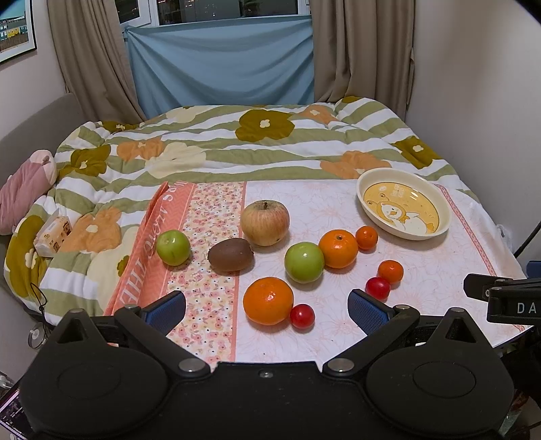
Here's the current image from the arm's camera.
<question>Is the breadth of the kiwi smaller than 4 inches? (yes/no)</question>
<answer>Yes</answer>
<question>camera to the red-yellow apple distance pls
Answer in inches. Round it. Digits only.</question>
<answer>14</answer>
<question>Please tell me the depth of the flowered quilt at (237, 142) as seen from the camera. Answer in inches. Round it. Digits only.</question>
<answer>39</answer>
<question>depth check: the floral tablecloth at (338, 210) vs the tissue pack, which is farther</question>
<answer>tissue pack</answer>
